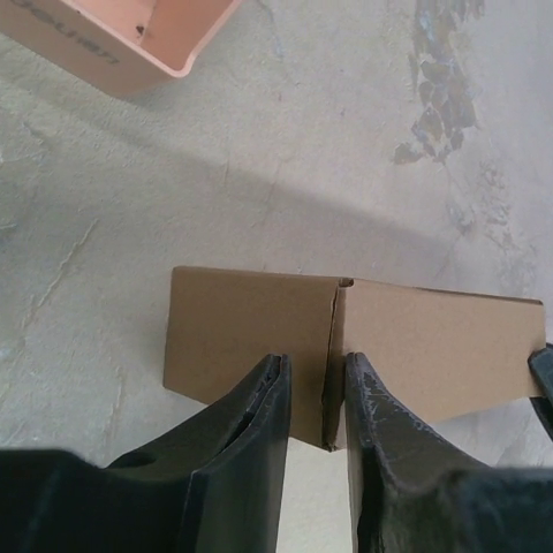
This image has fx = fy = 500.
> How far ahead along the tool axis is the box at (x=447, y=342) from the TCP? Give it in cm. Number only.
3.4
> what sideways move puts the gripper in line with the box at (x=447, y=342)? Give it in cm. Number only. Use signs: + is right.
+5.0
